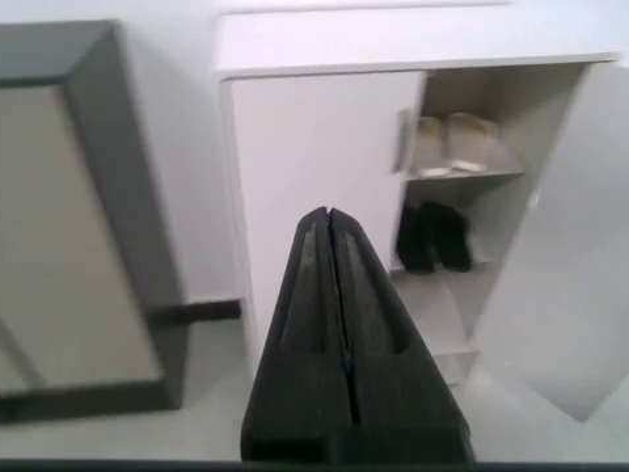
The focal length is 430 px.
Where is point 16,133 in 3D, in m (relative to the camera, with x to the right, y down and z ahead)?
(-0.402, -0.139, 0.555)

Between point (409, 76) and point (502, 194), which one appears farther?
point (502, 194)

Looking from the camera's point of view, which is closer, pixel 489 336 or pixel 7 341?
pixel 7 341

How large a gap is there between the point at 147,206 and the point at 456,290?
2.572 feet

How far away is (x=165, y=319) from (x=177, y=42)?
591 millimetres

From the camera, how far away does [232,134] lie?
23.84 inches

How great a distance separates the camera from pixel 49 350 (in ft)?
2.72

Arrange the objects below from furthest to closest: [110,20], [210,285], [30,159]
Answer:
[210,285] → [110,20] → [30,159]

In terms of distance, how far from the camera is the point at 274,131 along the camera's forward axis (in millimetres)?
625

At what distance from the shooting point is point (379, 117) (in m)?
0.63

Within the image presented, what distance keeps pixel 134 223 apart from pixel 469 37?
2.134 feet

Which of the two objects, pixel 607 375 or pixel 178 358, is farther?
pixel 178 358

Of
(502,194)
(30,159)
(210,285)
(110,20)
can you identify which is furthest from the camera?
(210,285)

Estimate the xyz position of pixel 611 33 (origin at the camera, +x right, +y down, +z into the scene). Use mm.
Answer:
(604, -412, 897)

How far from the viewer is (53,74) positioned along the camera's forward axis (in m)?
0.53

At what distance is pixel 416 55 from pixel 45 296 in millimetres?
734

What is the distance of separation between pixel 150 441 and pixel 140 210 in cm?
56.1

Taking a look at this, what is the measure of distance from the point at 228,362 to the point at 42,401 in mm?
459

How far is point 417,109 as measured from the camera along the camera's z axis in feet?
2.08

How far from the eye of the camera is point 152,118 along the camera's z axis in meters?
0.86

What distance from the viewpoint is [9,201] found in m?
0.61

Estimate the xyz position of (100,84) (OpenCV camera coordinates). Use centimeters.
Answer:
(-32.8, -23.2, 63.9)

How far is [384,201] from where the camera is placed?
2.414ft
